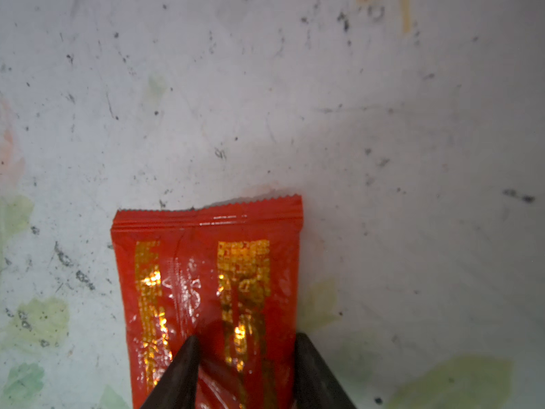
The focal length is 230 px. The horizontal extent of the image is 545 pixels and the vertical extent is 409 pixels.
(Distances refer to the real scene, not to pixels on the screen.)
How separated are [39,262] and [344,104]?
16.8 cm

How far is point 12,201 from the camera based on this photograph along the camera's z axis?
0.110 m

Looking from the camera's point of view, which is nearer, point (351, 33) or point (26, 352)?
point (351, 33)

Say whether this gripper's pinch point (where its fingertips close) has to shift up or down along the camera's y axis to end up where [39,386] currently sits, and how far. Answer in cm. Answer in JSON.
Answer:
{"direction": "down", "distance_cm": 4.8}

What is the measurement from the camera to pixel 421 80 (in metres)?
0.085

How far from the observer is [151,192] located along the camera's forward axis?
99 millimetres

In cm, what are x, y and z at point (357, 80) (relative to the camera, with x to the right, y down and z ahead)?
(2.9, -4.0, 8.7)

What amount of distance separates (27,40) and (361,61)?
15.2 centimetres

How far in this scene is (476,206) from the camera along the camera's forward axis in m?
0.085

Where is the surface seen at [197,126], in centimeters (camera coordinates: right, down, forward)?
(-3.2, -3.0, 9.5)

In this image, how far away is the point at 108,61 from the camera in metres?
0.097

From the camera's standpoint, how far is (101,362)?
110mm

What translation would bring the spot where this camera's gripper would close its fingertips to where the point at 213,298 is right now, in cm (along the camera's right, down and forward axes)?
(-1.0, -2.2, -0.8)

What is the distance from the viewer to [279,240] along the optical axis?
8.3 cm

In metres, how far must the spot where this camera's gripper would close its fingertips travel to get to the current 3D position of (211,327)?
0.018

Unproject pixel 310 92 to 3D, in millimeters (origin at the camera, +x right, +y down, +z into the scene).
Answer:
(13, -38, 89)

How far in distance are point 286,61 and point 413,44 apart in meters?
0.041

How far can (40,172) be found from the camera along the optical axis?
0.106 m

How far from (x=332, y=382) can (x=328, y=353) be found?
32 millimetres

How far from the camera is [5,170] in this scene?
0.358 feet

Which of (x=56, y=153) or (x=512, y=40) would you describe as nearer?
(x=512, y=40)

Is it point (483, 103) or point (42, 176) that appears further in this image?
point (42, 176)

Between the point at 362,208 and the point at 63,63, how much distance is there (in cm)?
14.7

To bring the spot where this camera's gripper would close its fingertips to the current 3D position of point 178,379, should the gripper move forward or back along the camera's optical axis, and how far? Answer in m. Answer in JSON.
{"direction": "back", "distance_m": 0.029}

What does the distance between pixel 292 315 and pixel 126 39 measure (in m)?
0.127
